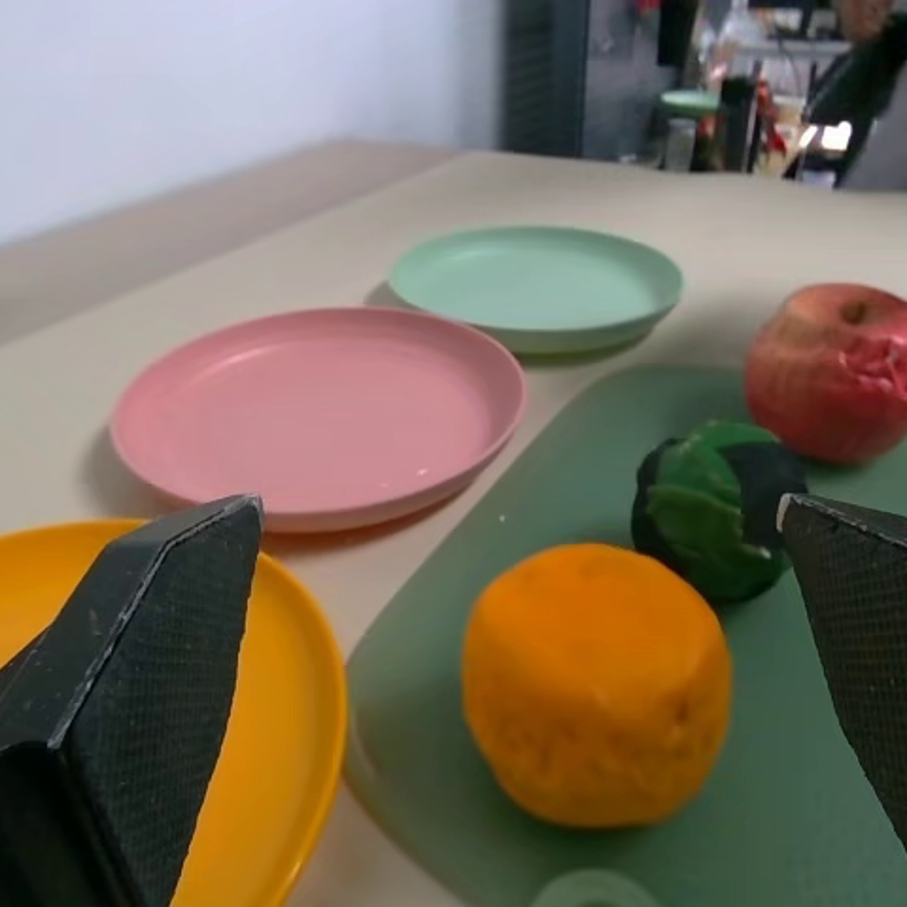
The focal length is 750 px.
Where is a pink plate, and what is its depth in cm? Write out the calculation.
Location: (354, 416)
Edges: (112, 436), (521, 405)
Apparent size = sqrt((521 - 112)**2 + (436 - 405)**2) = 410 px
Physical size ~ 18.4 cm
Depth = focal length * physical size / apparent size = 750 * 18.4 / 410 = 33.7 cm
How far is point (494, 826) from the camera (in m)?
0.192
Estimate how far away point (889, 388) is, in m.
0.293
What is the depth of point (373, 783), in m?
0.205
